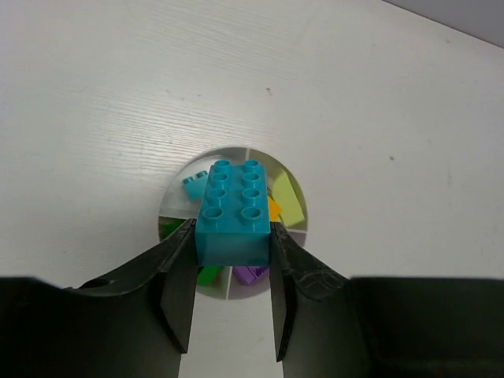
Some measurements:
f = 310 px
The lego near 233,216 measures 31 millimetres across.
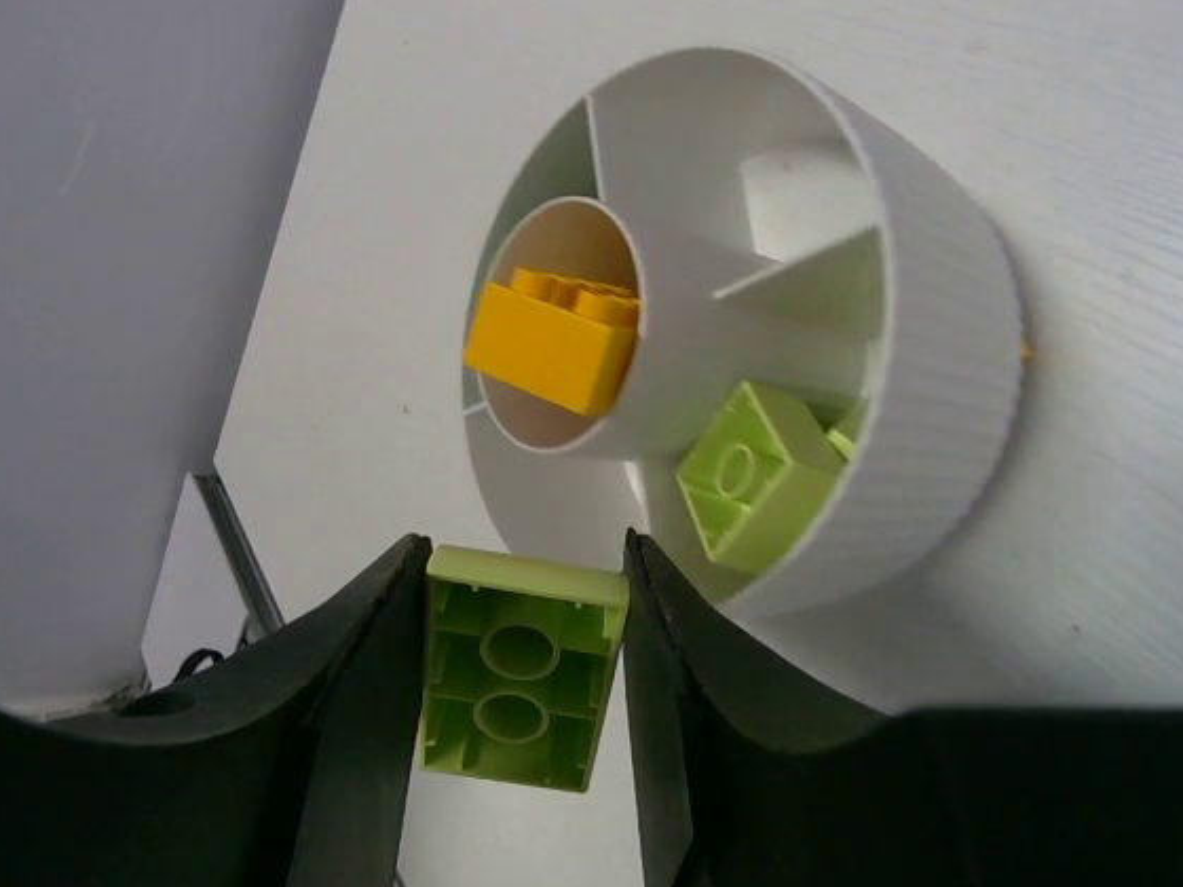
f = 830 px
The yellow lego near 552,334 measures 35 millimetres across.
